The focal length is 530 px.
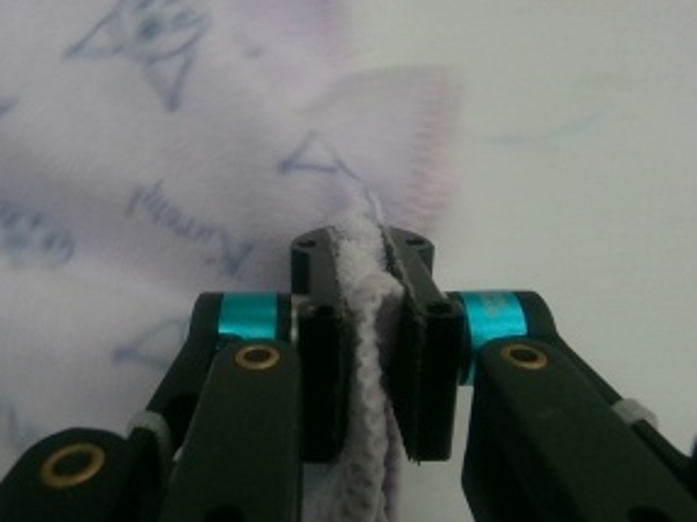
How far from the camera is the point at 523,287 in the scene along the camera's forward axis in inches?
5.40

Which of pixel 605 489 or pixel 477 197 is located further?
pixel 477 197

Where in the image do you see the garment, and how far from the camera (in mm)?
(32,183), 119 mm

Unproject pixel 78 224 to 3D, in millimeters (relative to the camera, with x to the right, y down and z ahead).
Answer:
(-62, -8, 117)

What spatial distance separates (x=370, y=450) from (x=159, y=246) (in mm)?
67

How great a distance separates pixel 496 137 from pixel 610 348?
6.9 cm

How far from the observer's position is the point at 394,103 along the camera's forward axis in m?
0.164

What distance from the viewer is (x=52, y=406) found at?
0.303 feet

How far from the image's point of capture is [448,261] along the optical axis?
13.8 centimetres

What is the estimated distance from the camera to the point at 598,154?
16.4cm

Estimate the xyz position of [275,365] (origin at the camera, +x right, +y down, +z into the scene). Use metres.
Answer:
(-0.009, 0.013, 0.065)

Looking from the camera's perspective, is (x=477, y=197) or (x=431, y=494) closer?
(x=431, y=494)

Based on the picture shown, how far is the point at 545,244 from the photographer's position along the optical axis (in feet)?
0.475

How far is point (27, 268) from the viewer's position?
0.109 metres

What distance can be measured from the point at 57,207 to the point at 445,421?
98 millimetres

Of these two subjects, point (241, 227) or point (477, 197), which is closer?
point (241, 227)

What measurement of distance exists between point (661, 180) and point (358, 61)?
0.098m

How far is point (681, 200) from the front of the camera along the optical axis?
157mm
